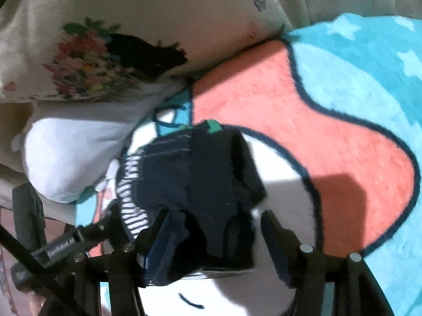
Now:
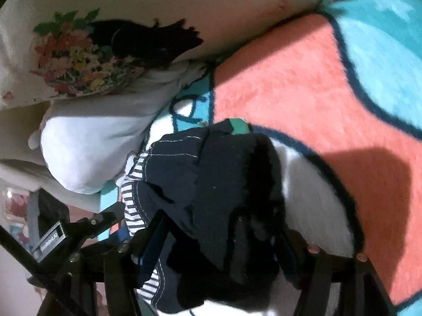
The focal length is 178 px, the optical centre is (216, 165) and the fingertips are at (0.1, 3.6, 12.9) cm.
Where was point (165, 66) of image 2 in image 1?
[153, 79]
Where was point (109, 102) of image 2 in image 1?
[99, 108]
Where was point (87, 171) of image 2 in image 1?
[70, 174]
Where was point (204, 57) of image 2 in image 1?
[184, 74]
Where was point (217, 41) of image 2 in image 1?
[198, 62]
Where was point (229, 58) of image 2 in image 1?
[205, 76]
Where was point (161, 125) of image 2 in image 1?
[144, 131]
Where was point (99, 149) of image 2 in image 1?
[85, 152]
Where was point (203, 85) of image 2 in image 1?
[183, 97]
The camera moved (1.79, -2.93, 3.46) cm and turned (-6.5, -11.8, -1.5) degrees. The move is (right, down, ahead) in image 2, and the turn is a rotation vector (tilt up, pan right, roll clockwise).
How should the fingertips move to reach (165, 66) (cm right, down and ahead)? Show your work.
Same point in image 1: (153, 79)
Lens distortion: too large to triangulate
Depth by eye ≈ 17.5 cm
Right of the camera ≈ -5.7 cm
Down from the camera ≈ -11.3 cm
Offset = (right, down, depth) − fingertips = (-5.7, -11.3, 17.5) − (0.1, 3.6, 12.9) = (-5.8, -14.9, 4.6) cm
If I closed now, would that point be between the fingertips? no
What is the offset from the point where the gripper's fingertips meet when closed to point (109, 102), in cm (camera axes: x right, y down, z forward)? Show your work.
Same point in image 1: (99, 108)
Lens distortion: too large to triangulate
Depth by eye ≈ 19.4 cm
Right of the camera ≈ -14.1 cm
Down from the camera ≈ -8.3 cm
Offset = (right, down, depth) − fingertips = (-14.1, -8.3, 19.4) − (0.1, 3.6, 12.9) = (-14.2, -11.9, 6.5) cm
If I closed now, would that point be between the fingertips? no
